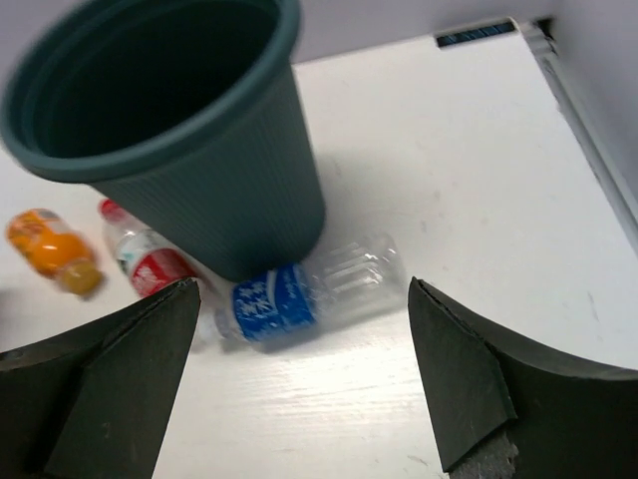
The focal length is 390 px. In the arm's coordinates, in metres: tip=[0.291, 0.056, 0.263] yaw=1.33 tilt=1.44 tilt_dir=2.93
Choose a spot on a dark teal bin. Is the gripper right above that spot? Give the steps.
Dark teal bin: pixel (152, 102)
Where the gripper would land: (376, 402)
Offset right in the picture: about -0.190 m
Offset up in the picture: about 0.266 m
Picture right, in the arm's axes = (cos(yaw), sin(yaw)) = (cos(1.33), sin(1.33)) = (0.238, 0.971)
Picture up, in the arm's axes = (-sin(yaw), cos(yaw)) = (-0.971, 0.238)
Move = offset right * picture right + offset up * picture up = -0.190 * (0.238, 0.971) + 0.266 * (-0.971, 0.238) = (-0.304, -0.121) m
Goal = tip + move = (0.291, 0.056) + (-0.304, -0.121) = (-0.013, -0.065) m
Length of the move = sqrt((-0.304)^2 + (-0.121)^2) = 0.327 m
Lined up (within 0.02 m)? 0.327 >= 0.02, so no
